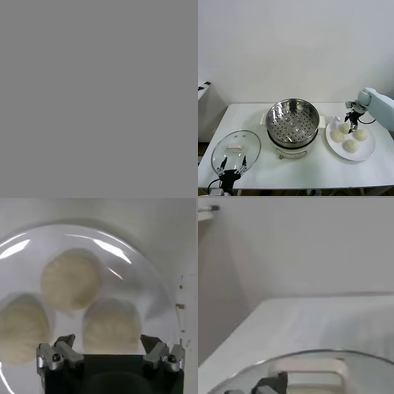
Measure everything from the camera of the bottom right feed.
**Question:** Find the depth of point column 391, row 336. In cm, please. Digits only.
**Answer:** 48.5

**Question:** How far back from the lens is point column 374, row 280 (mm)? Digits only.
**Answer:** 673

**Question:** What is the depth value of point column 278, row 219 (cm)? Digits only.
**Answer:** 68.7

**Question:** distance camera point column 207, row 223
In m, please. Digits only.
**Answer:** 0.731

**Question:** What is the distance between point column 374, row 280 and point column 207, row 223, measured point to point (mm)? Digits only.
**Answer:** 402

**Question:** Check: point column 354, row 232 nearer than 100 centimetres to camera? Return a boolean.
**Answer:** true

